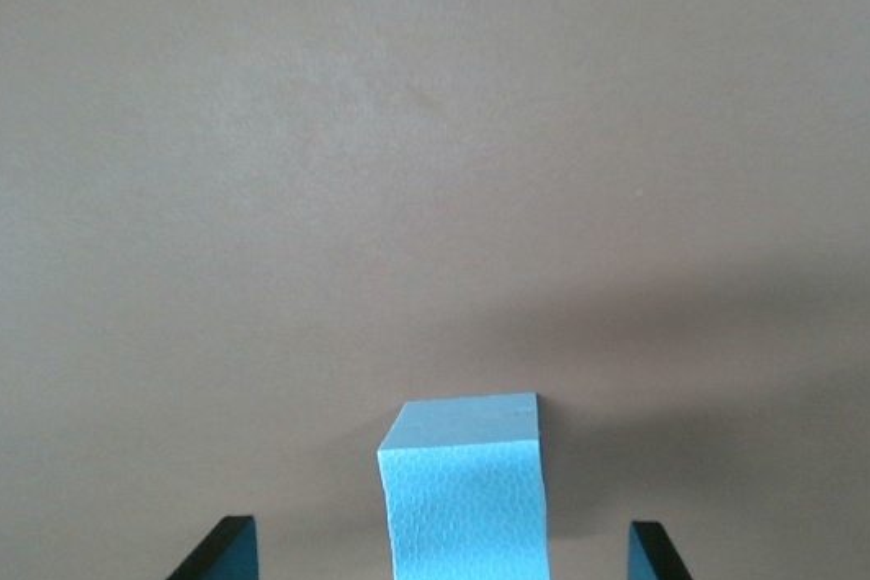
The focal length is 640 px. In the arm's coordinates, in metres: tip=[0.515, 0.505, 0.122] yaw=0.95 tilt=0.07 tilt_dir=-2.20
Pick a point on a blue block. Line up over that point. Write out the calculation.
Blue block: at (465, 497)
Going straight down, the gripper lands at: (468, 454)
Offset right in the image ≈ -0.002 m
Offset up in the image ≈ -0.016 m
Image right, in the arm's axes = (cos(yaw), sin(yaw)) = (cos(0.95), sin(0.95)) = (0.582, 0.813)
Image up, in the arm's axes = (-sin(yaw), cos(yaw)) = (-0.813, 0.582)
Move = offset right · image right + offset up · image up = -0.002 · (0.582, 0.813) + (-0.016) · (-0.813, 0.582) = (0.012, -0.011) m
New position = tip + move = (0.515, 0.505) + (0.012, -0.011) = (0.527, 0.494) m
Distance to move = √(0.012² + (-0.011)²) = 0.016 m
Already lined up (within 0.02 m)? 0.016 < 0.02, so yes
